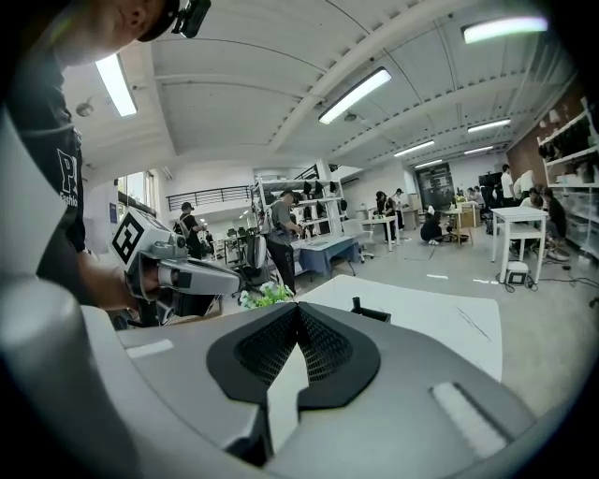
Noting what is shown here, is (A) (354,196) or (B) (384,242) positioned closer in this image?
(B) (384,242)

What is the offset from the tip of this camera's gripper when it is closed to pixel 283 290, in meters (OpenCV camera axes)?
(-0.042, 0.108, 0.280)

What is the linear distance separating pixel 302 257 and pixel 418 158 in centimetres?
632.4

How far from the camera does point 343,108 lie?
1532 millimetres

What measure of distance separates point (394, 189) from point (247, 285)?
5.731 m

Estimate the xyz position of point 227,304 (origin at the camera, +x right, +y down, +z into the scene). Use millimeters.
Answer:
(-1197, 1161, 2041)

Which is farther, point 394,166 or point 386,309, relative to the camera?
point 394,166

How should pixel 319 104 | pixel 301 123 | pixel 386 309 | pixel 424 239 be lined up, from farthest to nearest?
pixel 424 239 → pixel 301 123 → pixel 319 104 → pixel 386 309

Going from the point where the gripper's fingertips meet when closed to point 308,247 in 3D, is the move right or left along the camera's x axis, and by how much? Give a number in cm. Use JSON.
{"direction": "right", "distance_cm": 13.4}

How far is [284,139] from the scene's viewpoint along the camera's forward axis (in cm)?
243.7

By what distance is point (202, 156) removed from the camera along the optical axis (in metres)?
2.218

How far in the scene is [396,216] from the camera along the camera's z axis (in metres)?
3.051

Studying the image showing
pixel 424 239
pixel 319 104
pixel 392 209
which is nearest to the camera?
pixel 319 104

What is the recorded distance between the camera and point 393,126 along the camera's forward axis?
7.605ft

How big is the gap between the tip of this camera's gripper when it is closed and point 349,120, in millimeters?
2581

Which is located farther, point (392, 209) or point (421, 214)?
point (421, 214)

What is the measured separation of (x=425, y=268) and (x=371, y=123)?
3.060 meters

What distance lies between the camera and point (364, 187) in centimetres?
520.0

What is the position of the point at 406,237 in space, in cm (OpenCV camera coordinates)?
(317.8, 8.5, 364.3)

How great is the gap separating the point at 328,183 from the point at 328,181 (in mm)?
72

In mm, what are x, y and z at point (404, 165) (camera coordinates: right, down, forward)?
(4166, -2768, 4546)

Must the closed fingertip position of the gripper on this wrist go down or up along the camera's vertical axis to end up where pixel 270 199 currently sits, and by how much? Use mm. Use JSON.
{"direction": "up", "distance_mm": 662}

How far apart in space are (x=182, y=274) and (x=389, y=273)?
250.4cm

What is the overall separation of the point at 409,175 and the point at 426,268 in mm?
4822

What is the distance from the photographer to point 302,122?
223.5 cm

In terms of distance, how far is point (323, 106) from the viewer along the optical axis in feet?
6.083

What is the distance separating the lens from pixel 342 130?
8.805 ft
